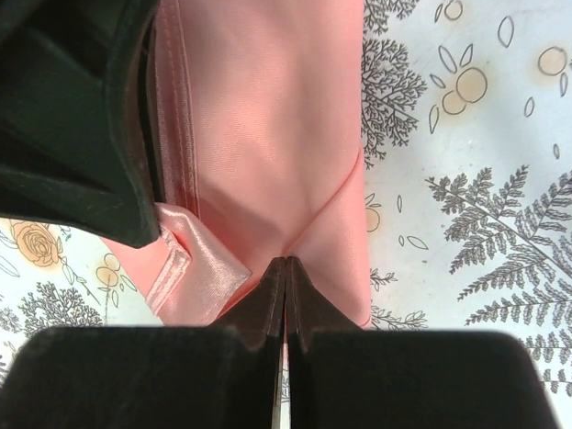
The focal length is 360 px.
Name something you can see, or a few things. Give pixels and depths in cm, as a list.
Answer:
- napkin (272, 133): 13.7 cm

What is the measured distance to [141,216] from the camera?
0.122 m

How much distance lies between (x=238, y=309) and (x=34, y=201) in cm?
7.3

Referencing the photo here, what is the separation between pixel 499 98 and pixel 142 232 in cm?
13.3

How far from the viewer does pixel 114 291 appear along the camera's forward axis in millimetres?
189

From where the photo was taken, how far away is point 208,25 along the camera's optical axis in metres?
0.128

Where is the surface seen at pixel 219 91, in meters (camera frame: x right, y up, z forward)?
(-0.025, 0.046, 0.136)

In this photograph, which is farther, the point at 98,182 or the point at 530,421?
the point at 98,182

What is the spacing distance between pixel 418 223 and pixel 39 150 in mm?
127

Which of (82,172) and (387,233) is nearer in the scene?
(82,172)

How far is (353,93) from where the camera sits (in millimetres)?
127

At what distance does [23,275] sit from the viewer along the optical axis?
0.200 m

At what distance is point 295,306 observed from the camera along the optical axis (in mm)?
92

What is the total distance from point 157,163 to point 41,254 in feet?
0.387

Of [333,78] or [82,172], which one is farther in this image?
[333,78]

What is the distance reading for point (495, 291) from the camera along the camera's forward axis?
0.470ft

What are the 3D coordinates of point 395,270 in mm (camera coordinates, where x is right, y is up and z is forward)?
(46, -23, 150)

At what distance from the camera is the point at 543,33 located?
0.369 feet
